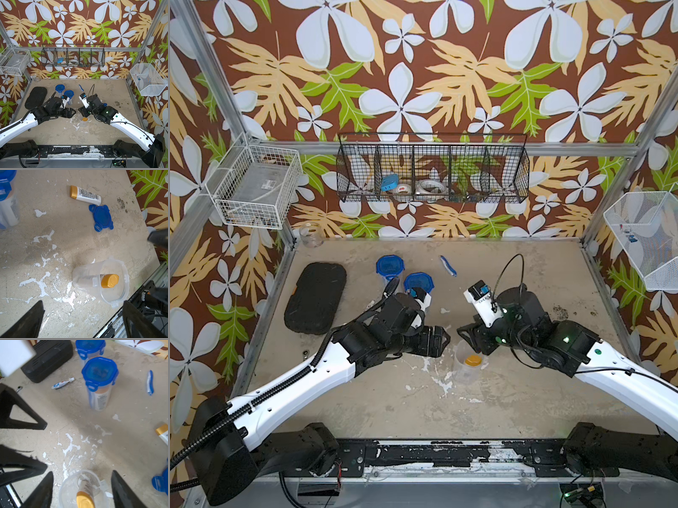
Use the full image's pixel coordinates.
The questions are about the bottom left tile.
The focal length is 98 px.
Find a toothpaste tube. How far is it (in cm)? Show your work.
Position in the image: (62, 384)
Endpoints: (51, 388), (74, 379)
Apparent size = √((74 − 51)² + (388 − 379)²) = 25 px
Real size ≈ 10.4 cm
Depth = focal length × real size / apparent size = 98 × 10.4 / 25 = 40.8 cm
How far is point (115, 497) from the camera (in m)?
0.085
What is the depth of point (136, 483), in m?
0.268
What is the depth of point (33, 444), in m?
0.349
